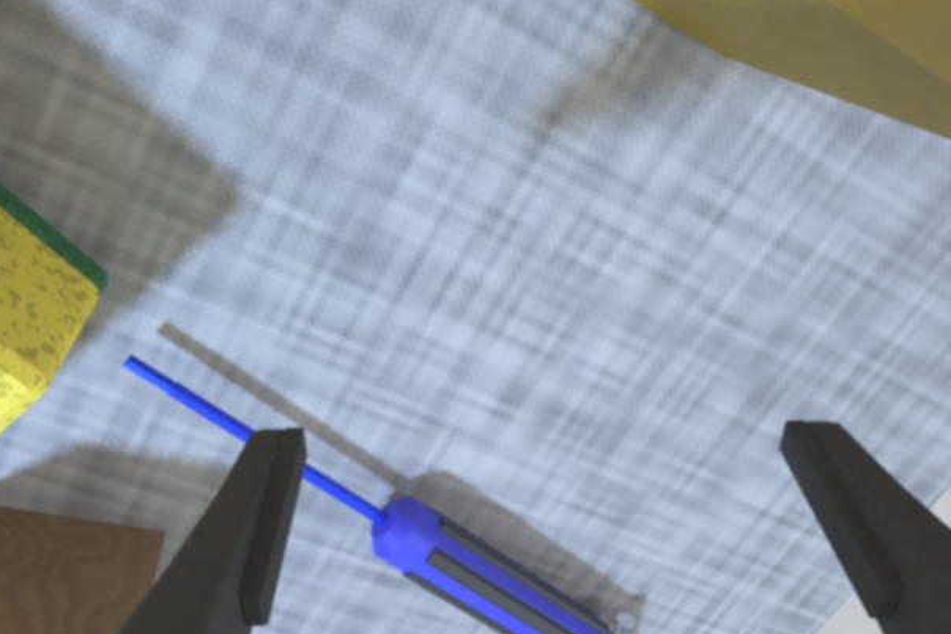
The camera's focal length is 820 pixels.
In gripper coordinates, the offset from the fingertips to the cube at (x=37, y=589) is 0.090 metres left, 0.060 metres down and 0.028 metres forward.
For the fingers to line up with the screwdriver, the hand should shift 0.012 metres left.
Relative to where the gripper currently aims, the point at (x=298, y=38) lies 0.038 metres left and 0.035 metres up.
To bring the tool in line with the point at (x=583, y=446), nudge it right.
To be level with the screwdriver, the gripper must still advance 0.045 metres.
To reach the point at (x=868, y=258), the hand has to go right.
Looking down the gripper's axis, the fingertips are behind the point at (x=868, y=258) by 0.077 metres.
